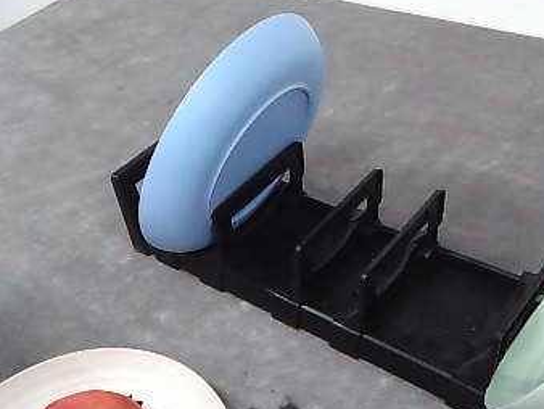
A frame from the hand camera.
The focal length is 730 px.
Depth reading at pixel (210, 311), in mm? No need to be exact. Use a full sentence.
From where the picture was taken, pixel (210, 311) is about 554 mm away.
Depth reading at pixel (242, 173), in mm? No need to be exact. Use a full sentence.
The estimated depth of pixel (242, 173) from the camera is 530 mm.
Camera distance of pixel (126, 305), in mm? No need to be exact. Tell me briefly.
In camera coordinates, pixel (126, 305) has a depth of 571 mm.
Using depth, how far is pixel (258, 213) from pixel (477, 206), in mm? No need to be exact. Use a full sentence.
The segment joining pixel (258, 213) and pixel (477, 206) has a length of 185 mm.
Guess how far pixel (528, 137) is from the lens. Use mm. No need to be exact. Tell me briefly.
Pixel (528, 137) appears at a camera distance of 677 mm.
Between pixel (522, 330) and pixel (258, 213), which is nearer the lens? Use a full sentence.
When pixel (258, 213) and pixel (522, 330) are compared by distance to the camera, the closer is pixel (522, 330).
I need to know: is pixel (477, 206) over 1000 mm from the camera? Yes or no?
no
